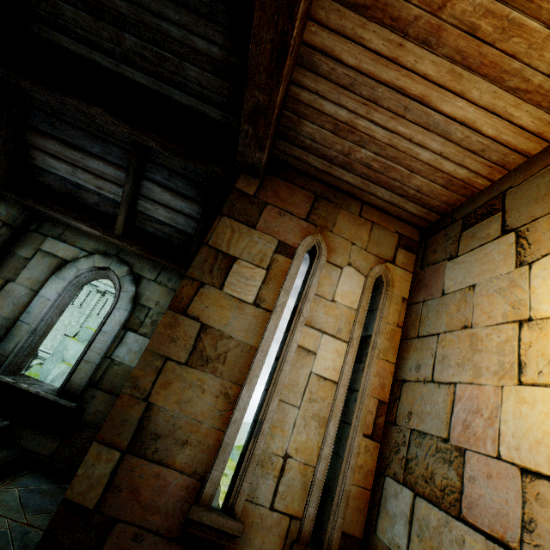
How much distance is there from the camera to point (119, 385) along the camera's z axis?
13.3 ft

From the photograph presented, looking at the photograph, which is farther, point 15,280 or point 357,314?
point 15,280

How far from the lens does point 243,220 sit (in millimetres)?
3361

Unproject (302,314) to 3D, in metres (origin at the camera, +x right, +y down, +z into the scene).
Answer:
(0.30, 0.45, 3.08)

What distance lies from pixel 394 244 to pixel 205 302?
258cm

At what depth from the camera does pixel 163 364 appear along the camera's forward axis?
8.77ft

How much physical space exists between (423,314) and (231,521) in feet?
8.92

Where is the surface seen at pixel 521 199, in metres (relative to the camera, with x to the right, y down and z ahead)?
(2.19, -0.67, 2.45)

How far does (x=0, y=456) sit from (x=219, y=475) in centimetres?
286

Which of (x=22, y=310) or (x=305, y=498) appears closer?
(x=305, y=498)

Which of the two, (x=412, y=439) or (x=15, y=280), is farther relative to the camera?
(x=15, y=280)

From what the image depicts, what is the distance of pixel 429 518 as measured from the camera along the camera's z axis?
203 cm

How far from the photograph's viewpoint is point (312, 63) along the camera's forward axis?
2520mm

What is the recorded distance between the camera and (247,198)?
11.4ft

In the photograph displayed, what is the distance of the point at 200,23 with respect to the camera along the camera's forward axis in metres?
2.56

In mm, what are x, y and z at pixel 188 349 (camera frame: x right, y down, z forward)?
(-868, 747, 2764)

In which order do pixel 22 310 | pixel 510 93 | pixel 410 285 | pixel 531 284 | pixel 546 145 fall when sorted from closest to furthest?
pixel 531 284, pixel 510 93, pixel 546 145, pixel 410 285, pixel 22 310

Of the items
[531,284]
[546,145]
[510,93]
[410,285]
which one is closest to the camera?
[531,284]

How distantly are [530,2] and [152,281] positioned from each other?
16.5 ft

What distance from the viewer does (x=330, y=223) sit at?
11.9ft

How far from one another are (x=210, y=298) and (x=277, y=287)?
0.75 metres

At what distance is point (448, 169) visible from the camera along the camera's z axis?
2.95m

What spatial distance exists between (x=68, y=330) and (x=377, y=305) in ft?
123
